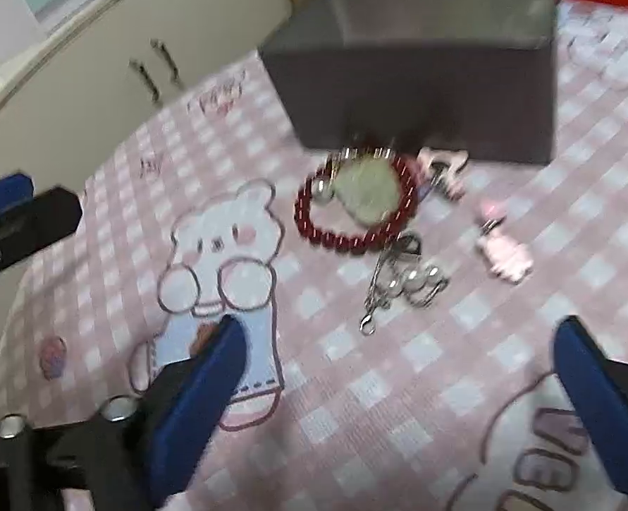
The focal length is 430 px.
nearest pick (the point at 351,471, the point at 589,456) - The point at 589,456.
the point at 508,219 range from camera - 6.9 inches.
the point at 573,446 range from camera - 4.6 inches.
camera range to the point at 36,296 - 10.6 inches.
